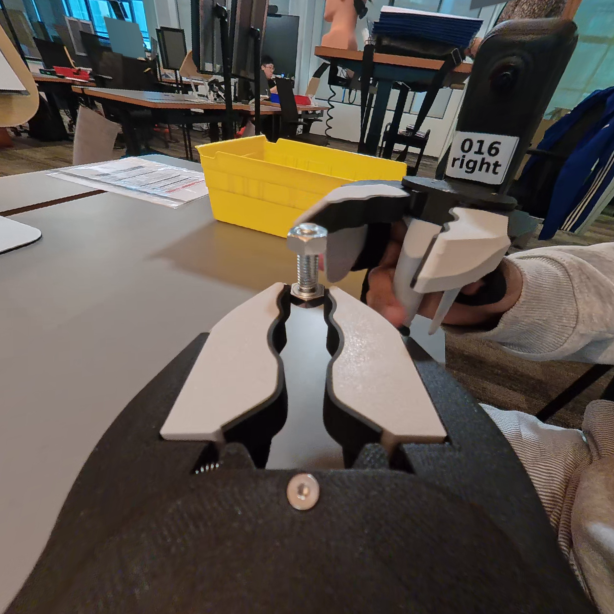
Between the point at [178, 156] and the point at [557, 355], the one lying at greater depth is the point at [178, 156].
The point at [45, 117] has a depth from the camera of 343 centimetres.
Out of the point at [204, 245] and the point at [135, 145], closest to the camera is the point at [204, 245].
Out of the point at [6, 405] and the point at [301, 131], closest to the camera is the point at [6, 405].
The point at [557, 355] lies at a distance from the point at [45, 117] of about 534 centimetres.
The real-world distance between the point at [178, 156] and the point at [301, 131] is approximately 178 centimetres.
